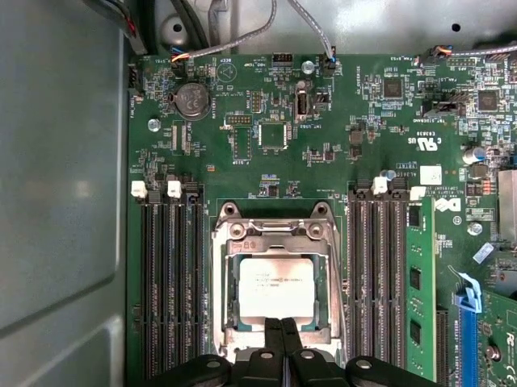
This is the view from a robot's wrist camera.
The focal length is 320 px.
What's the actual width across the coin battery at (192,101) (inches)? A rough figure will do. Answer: I'd say 1 in.
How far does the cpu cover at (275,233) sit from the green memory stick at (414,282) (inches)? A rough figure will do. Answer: Around 3 in.
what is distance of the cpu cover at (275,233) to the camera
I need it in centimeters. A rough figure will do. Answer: Looks like 19 cm.
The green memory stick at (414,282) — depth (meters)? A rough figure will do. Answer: About 0.18 m from the camera.
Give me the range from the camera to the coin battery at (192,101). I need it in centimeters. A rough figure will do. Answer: It's roughly 19 cm from the lens.
